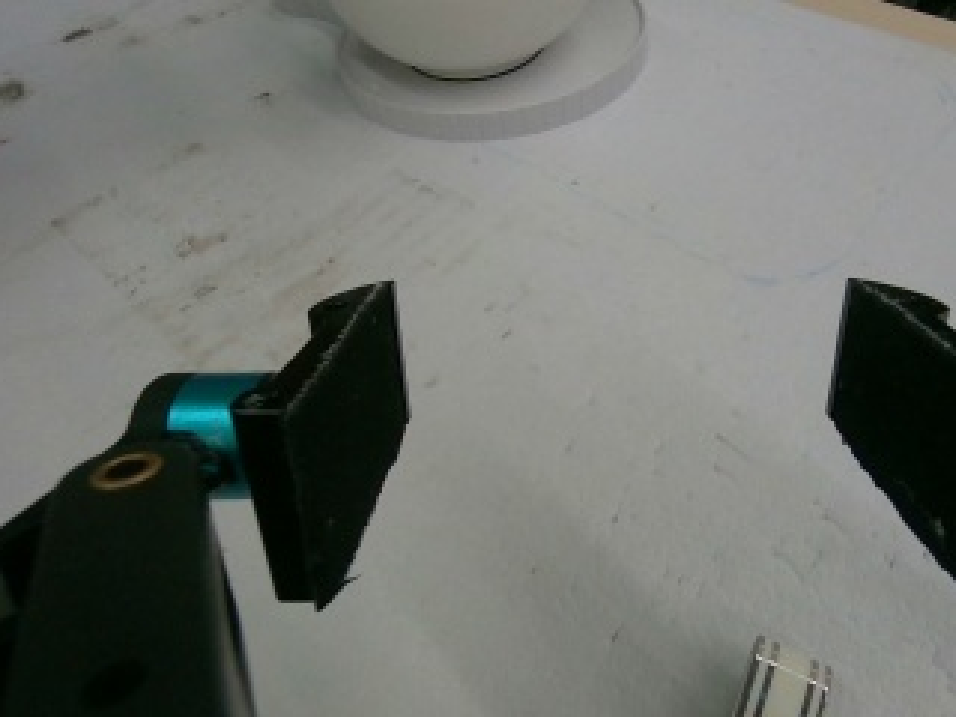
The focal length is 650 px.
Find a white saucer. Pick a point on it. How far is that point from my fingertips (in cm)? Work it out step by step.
Where the fingertips would meet: at (618, 395), depth ≈ 11.2 cm
White saucer: at (593, 76), depth ≈ 31.7 cm
Ahead = object depth − fingertip depth = 31.7 − 11.2 = 20.5 cm
Right of the fingertips ≈ 0.4 cm
Down from the fingertips ≈ -14.4 cm
Distance = √(ahead² + right² + down²) = √(20.5² + 0.4² + (-14.4)²) = 25.1 cm
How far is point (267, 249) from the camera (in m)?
0.27
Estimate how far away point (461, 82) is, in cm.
32.0
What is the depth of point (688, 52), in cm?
34.8
